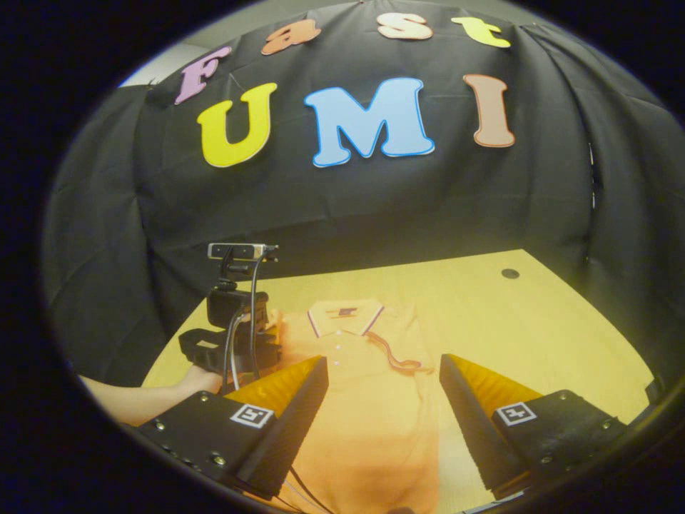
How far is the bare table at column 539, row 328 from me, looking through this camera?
Approximately 0.301 metres.
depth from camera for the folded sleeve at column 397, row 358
Approximately 0.337 metres.
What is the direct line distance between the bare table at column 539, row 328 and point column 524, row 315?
Approximately 0.055 metres.
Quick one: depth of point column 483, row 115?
Approximately 0.442 metres.
